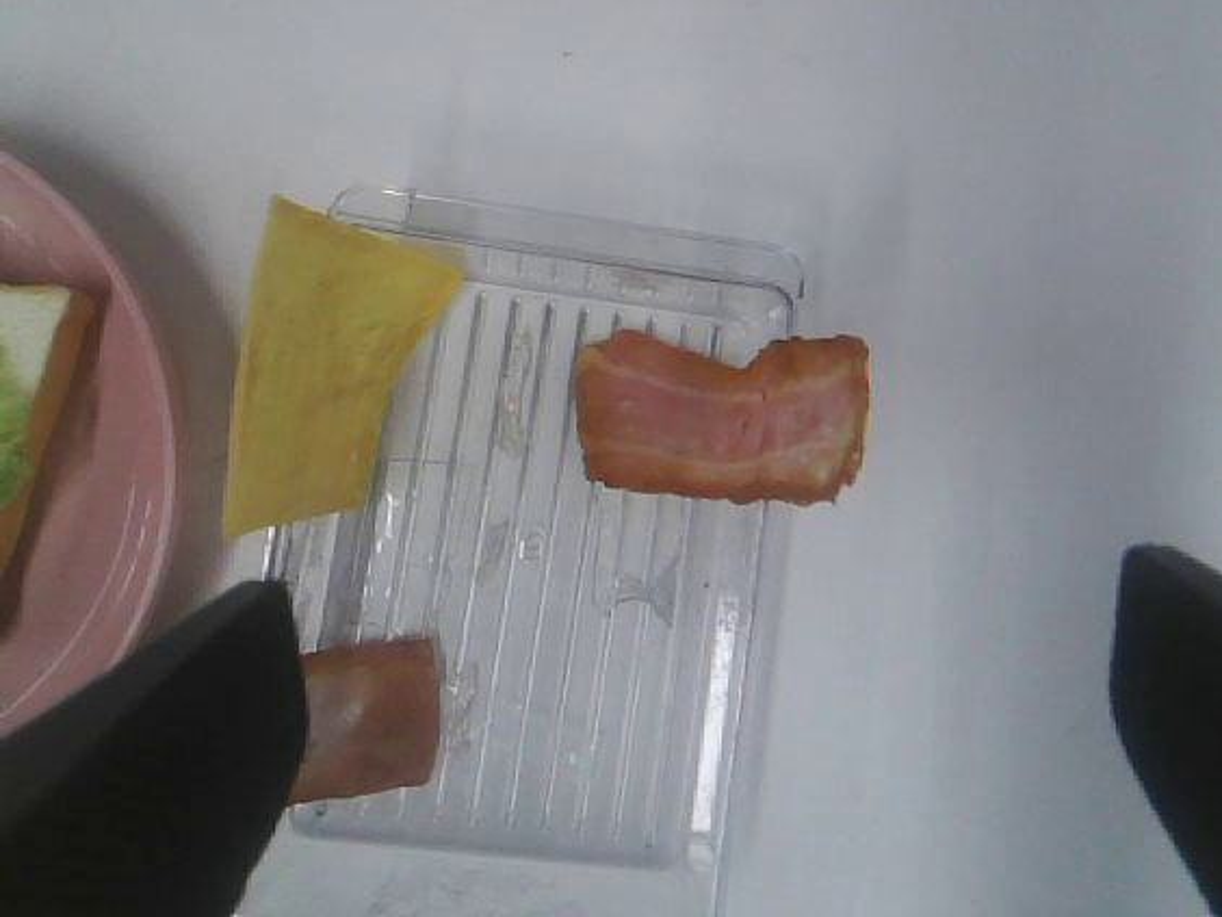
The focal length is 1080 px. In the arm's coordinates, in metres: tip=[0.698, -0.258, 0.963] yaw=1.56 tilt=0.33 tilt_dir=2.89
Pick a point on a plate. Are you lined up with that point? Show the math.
Plate: at (79, 586)
Where the gripper would land: (618, 423)
Error right in the picture ≈ -0.157 m
Error up in the picture ≈ -0.047 m
Picture right, in the arm's axes = (cos(yaw), sin(yaw)) = (cos(1.56), sin(1.56)) = (0.011, 1.000)
Picture up, in the arm's axes = (-sin(yaw), cos(yaw)) = (-1.000, 0.011)
Move = error right × picture right + error up × picture up = -0.157 × (0.011, 1.000) + (-0.047) × (-1.000, 0.011) = (0.045, -0.158) m
Goal = tip + move = (0.698, -0.258) + (0.045, -0.158) = (0.743, -0.416) m
Distance to move = √(0.045² + (-0.158)²) = 0.164 m
Lined up (within 0.02 m)? 0.164 ≥ 0.02, so no
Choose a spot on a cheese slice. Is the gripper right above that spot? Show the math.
Cheese slice: at (343, 300)
Where the gripper would land: (618, 423)
Error right in the picture ≈ -0.074 m
Error up in the picture ≈ 0.037 m
Picture right, in the arm's axes = (cos(yaw), sin(yaw)) = (cos(1.56), sin(1.56)) = (0.011, 1.000)
Picture up, in the arm's axes = (-sin(yaw), cos(yaw)) = (-1.000, 0.011)
Move = error right × picture right + error up × picture up = -0.074 × (0.011, 1.000) + 0.037 × (-1.000, 0.011) = (-0.038, -0.074) m
Goal = tip + move = (0.698, -0.258) + (-0.038, -0.074) = (0.660, -0.332) m
Distance to move = √((-0.038)² + (-0.074)²) = 0.083 m
Lined up (within 0.02 m)? 0.083 ≥ 0.02, so no
